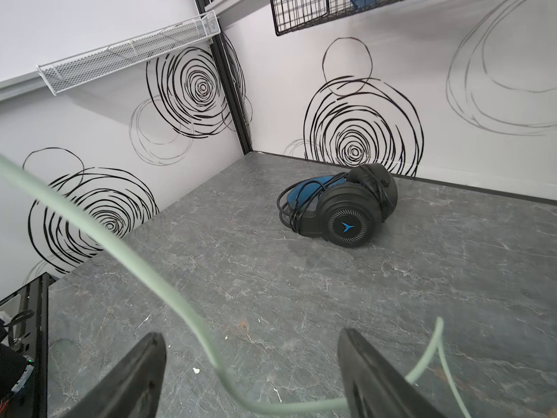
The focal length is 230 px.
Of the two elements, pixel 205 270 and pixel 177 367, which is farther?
pixel 205 270

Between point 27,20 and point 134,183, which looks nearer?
point 27,20

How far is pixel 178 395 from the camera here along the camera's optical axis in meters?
0.288

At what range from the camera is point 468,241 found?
384mm

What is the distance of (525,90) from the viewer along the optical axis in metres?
0.397

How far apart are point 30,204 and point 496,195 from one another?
3.216 feet

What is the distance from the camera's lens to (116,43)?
0.551m

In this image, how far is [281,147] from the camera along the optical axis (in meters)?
0.822

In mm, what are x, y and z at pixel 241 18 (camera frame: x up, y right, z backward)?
(515, -111, -661)

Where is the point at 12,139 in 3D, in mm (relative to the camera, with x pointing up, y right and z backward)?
(150, -607, -461)

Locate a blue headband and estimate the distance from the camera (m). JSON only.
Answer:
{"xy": [340, 208], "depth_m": 0.371}

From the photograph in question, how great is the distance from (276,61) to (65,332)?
0.775 meters

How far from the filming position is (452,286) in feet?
1.099

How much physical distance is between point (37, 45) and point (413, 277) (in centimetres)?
84.9

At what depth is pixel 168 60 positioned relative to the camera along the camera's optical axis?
655 mm

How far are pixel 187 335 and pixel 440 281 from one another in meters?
0.370

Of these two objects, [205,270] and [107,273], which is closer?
[205,270]

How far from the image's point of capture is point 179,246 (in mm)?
523
